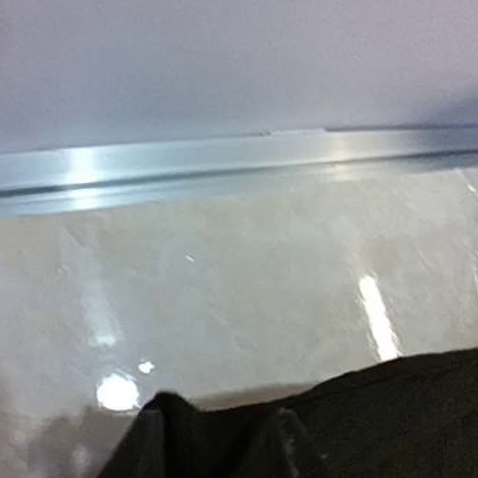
Scanning the camera image from right to left, does the aluminium rail at <120, 174> show up later than the gripper?
yes
Would shoving the aluminium rail at <120, 174> rightward bring it closer to the middle of the picture?
yes
